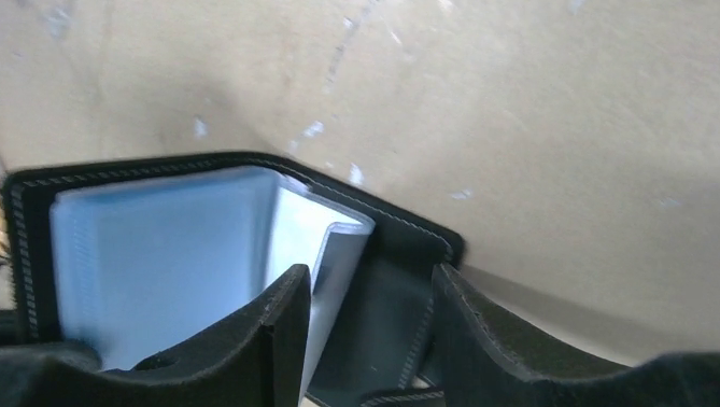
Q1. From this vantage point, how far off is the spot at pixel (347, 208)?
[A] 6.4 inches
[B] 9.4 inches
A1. [A] 6.4 inches

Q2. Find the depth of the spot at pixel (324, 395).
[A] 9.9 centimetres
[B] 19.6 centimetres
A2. [B] 19.6 centimetres

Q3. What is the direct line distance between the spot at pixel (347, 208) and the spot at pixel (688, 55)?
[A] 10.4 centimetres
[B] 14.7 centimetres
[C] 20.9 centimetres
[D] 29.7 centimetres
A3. [A] 10.4 centimetres

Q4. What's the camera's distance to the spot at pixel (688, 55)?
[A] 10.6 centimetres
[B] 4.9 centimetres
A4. [A] 10.6 centimetres

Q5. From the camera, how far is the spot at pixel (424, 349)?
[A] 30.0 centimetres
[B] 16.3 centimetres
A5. [B] 16.3 centimetres

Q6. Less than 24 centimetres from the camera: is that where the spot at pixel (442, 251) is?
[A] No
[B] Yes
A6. [B] Yes

